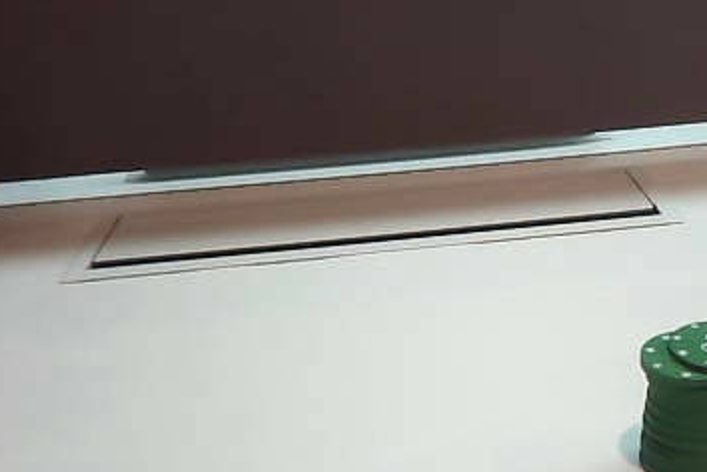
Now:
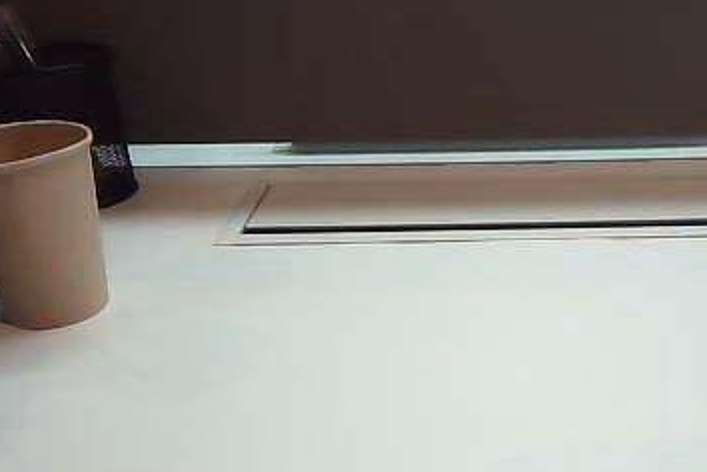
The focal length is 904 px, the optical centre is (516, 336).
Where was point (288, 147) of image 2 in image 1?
[141, 175]
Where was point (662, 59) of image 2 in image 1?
[511, 62]
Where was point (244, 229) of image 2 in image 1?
[92, 263]
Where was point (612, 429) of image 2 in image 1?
[467, 434]
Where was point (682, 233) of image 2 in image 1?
[541, 233]
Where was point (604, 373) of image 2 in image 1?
[461, 379]
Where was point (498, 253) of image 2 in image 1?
[357, 267]
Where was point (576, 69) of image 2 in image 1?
[427, 77]
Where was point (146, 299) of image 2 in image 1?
out of view
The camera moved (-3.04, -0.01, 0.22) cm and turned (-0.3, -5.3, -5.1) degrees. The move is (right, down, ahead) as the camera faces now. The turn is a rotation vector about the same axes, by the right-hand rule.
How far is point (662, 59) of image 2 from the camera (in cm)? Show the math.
In image 1: (511, 62)
Lens distortion: small
Corrected for the turn = (511, 62) rotated by (0.3, 5.3, 5.1) degrees = (620, 60)
Disparity in x = 620 - 662 = -42 px
Pixels from centre = 620 - 516 = 104 px
Depth = (focal length × move right - pixels from centre × move ahead) / disparity = (904 × (-3.04) - 104 × 0.22) / (-42) = (-2748.16 - 22.88) / (-42) = -2771.04 / (-42) = 66.0 cm
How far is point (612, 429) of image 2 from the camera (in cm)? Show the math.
In image 1: (467, 434)
Lens distortion: small
Corrected for the turn = (467, 434) rotated by (0.3, 5.3, 5.1) degrees = (542, 428)
Disparity in x = 542 - 612 = -70 px
Pixels from centre = 542 - 516 = 26 px
Depth = (focal length × move right - pixels from centre × move ahead) / disparity = (904 × (-3.04) - 26 × 0.22) / (-70) = (-2748.16 - 5.72) / (-70) = -2753.88 / (-70) = 39.3 cm
